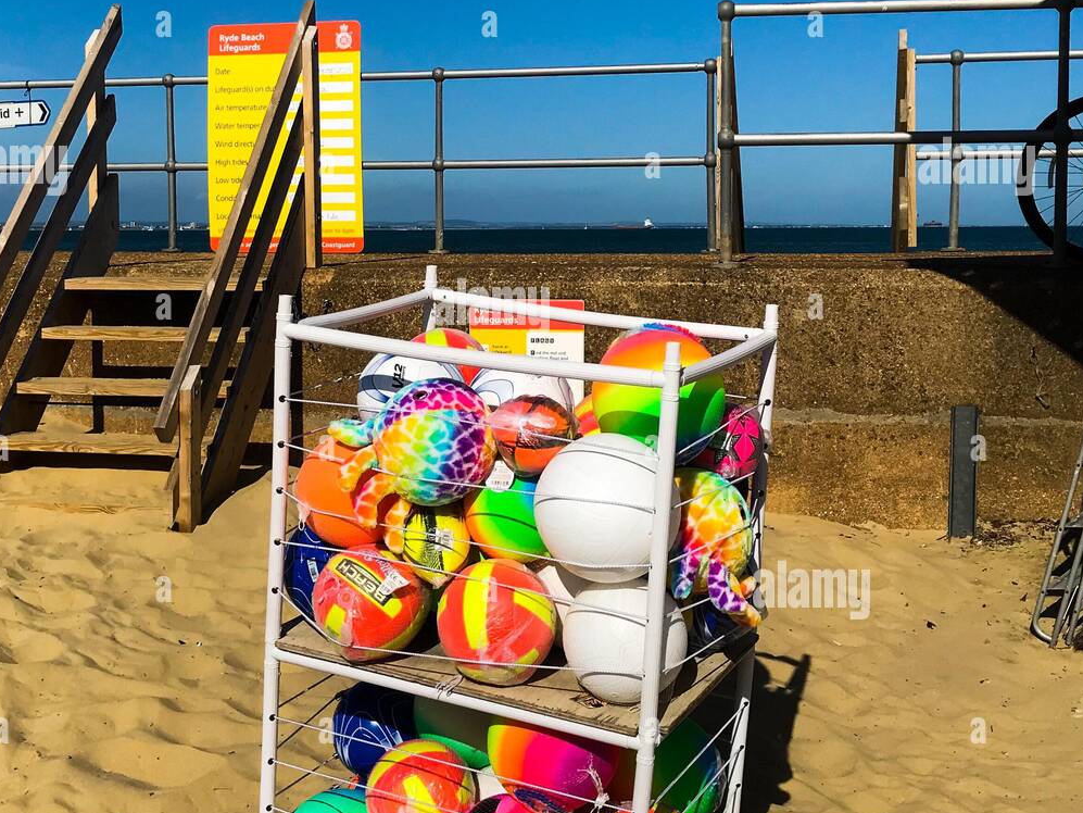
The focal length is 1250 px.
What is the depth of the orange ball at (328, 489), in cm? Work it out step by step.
Edges: (324, 436), (350, 548)
Physical size ≈ 29.5 cm
Apparent size = √((350 − 324)² + (548 − 436)²) = 115 px
Depth = focal length × physical size / apparent size = 1250 × 29.5 / 115 = 320.7 cm
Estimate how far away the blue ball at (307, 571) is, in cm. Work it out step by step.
Edges: (299, 526), (311, 622)
Physical size ≈ 25.2 cm
Apparent size = √((311 − 299)² + (622 − 526)²) = 97 px
Depth = focal length × physical size / apparent size = 1250 × 25.2 / 97 = 324.7 cm
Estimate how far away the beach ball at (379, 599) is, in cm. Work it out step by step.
Edges: (312, 605), (431, 605)
Physical size ≈ 28.1 cm
Apparent size = 431 − 312 = 119 px
Depth = focal length × physical size / apparent size = 1250 × 28.1 / 119 = 295.2 cm
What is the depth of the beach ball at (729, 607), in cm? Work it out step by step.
Edges: (714, 560), (714, 643)
Physical size ≈ 20.0 cm
Apparent size = 643 − 560 = 83 px
Depth = focal length × physical size / apparent size = 1250 × 20.0 / 83 = 301.2 cm
